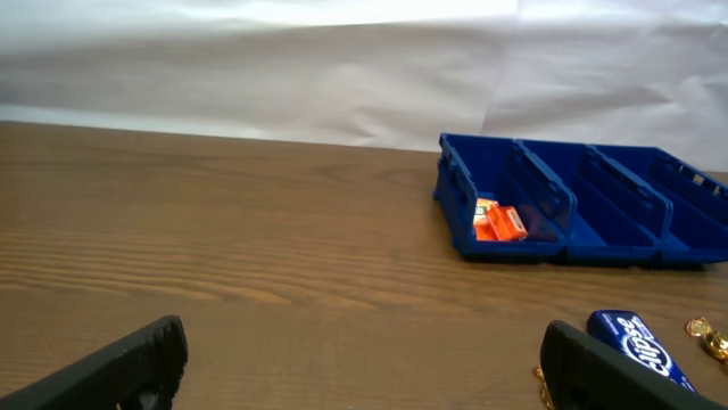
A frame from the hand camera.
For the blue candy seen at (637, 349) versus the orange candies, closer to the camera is the blue candy.
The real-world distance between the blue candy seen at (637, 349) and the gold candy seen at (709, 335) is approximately 10.0 centimetres.
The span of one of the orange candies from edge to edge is 5.0 centimetres.
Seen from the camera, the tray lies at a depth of 40.5 centimetres.
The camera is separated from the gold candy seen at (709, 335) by 31.2 centimetres.
